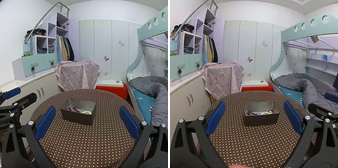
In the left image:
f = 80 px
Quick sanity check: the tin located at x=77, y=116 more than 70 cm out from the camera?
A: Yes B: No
B
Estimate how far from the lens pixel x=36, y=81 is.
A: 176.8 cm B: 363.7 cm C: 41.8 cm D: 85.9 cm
D
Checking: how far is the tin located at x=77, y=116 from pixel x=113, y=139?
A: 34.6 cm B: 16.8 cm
B
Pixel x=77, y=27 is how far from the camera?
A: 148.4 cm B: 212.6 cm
A
